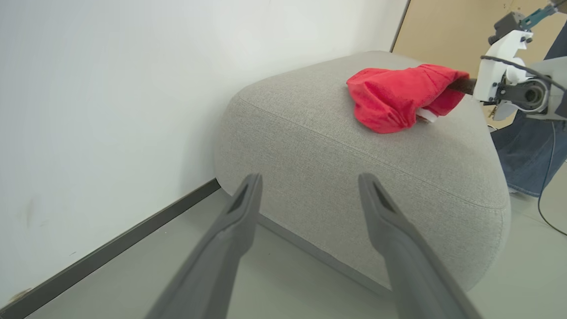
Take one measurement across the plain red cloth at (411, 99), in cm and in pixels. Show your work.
Physical size ≈ 9.0 cm
Edges: (409, 67), (414, 123)
Size in pixels = √((414 - 409)² + (123 - 67)²) = 56 px
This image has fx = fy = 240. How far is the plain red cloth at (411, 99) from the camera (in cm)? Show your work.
Depth = focal length × physical size / size in pixels = 240 × 9.0 / 56 = 38.6 cm
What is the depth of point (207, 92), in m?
0.508
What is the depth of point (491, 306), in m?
0.562
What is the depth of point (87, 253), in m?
0.433
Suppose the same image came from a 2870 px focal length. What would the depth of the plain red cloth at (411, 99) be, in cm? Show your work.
Depth = focal length × physical size / size in pixels = 2870 × 9.0 / 56 = 461.2 cm
